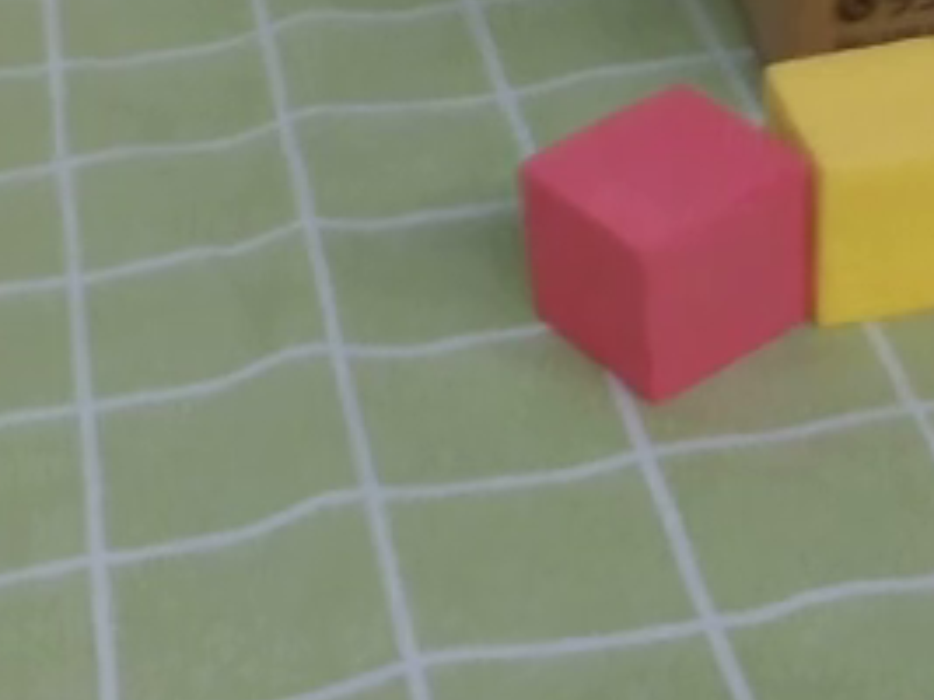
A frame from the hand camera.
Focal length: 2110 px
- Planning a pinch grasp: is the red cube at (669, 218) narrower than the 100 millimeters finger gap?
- yep
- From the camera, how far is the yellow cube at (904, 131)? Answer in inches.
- roughly 15.7 inches
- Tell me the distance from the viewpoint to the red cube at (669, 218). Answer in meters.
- roughly 0.386 meters
